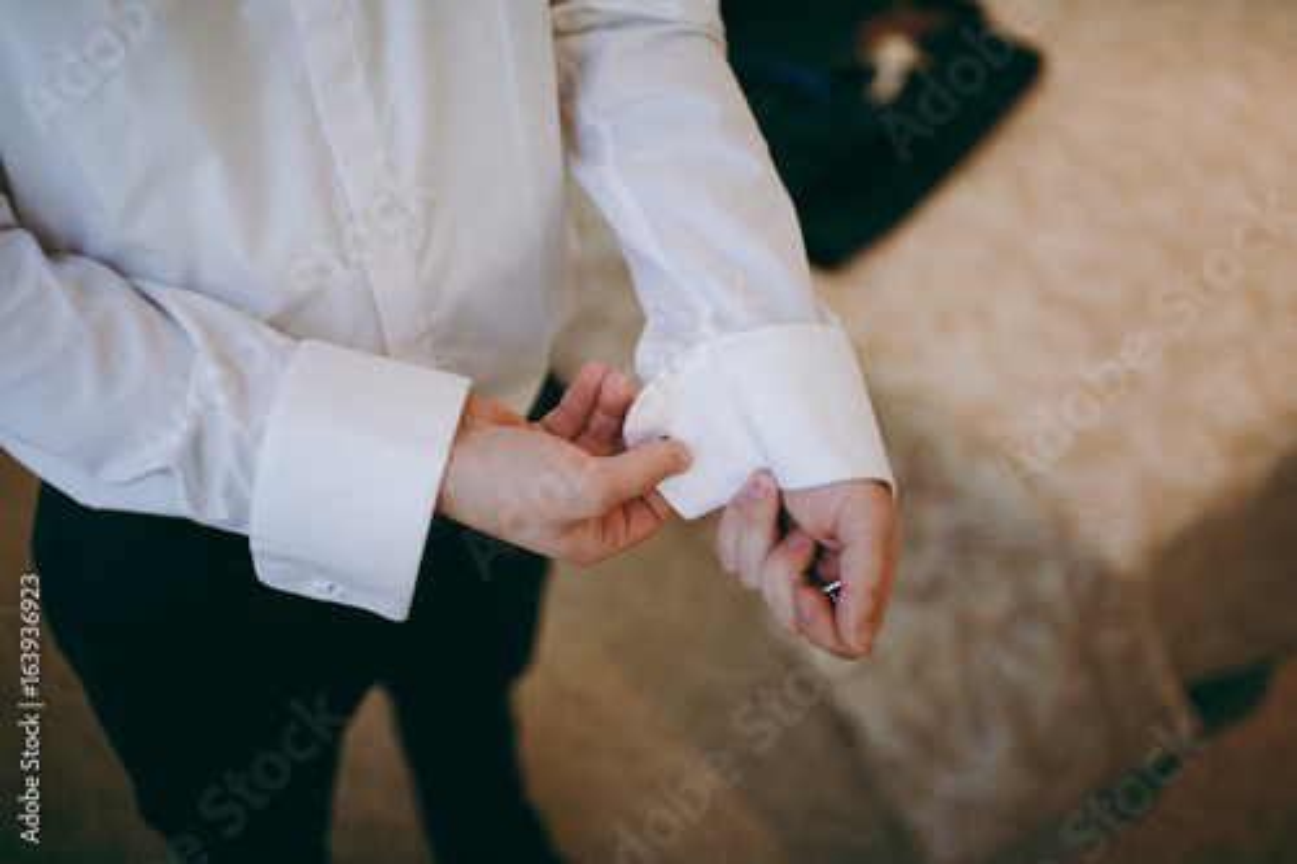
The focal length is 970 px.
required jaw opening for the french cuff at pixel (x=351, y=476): 8 centimeters
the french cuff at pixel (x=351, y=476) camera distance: 45 centimeters
